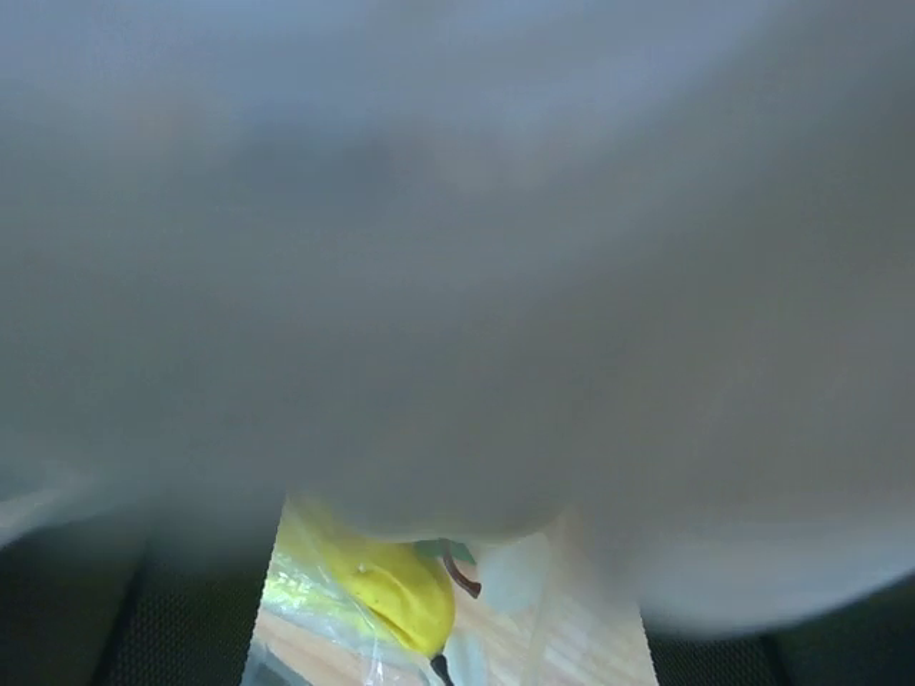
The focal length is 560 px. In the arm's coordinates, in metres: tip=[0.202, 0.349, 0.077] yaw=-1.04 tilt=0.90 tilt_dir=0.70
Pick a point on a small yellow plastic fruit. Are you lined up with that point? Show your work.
Small yellow plastic fruit: at (405, 586)
Where the gripper would land if lowered vertically: (485, 396)
Gap right in the picture ≈ -0.024 m
Gap up in the picture ≈ -0.064 m
Picture right, in the arm's axes = (cos(yaw), sin(yaw)) = (cos(-1.04), sin(-1.04)) = (0.506, -0.862)
Picture up, in the arm's axes = (-sin(yaw), cos(yaw)) = (0.862, 0.506)
Move = gap right × picture right + gap up × picture up = -0.024 × (0.506, -0.862) + (-0.064) × (0.862, 0.506) = (-0.067, -0.012) m
Goal = tip + move = (0.202, 0.349) + (-0.067, -0.012) = (0.135, 0.337) m
Length of the move = √((-0.067)² + (-0.012)²) = 0.068 m
Lined up (within 0.02 m)? 0.068 ≥ 0.02, so no
